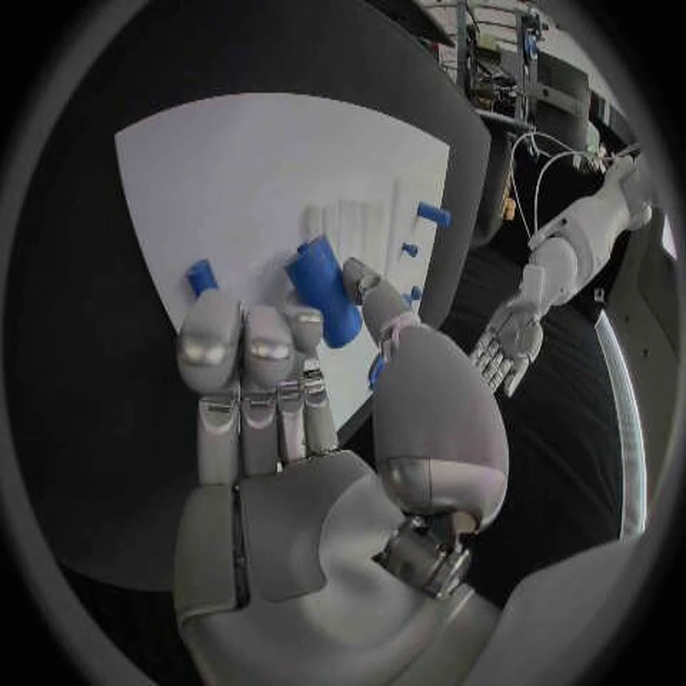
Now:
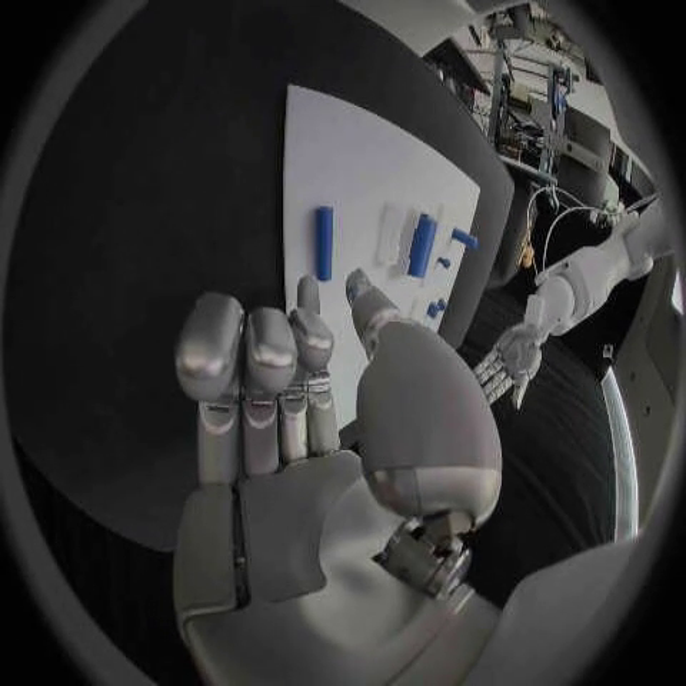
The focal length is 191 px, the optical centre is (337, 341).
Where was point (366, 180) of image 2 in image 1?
[264, 181]
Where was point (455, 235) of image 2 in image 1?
[423, 210]
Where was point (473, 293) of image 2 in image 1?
[455, 264]
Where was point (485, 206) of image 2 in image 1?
[460, 168]
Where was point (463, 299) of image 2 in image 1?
[445, 270]
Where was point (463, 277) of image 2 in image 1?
[441, 253]
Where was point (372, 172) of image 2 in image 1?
[272, 165]
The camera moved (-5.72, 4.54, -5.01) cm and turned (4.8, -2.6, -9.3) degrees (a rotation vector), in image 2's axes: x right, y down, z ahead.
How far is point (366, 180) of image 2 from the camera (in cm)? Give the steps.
Same point in image 1: (264, 181)
Lens distortion: too large to triangulate
Depth ≈ 16.0 cm
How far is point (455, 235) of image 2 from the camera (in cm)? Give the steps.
Same point in image 1: (423, 210)
Lens distortion: too large to triangulate
Depth ≈ 27.0 cm
